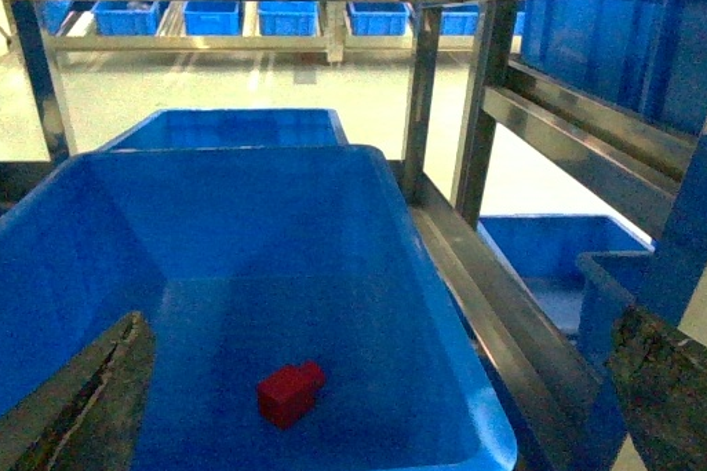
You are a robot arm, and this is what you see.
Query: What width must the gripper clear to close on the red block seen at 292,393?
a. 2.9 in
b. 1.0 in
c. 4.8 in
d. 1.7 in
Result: d
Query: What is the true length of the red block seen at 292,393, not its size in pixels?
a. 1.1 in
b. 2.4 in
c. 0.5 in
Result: b
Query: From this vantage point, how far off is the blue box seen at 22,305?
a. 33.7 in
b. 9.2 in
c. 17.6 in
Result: c
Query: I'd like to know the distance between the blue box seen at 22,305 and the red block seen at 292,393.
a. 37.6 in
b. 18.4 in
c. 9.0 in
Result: c
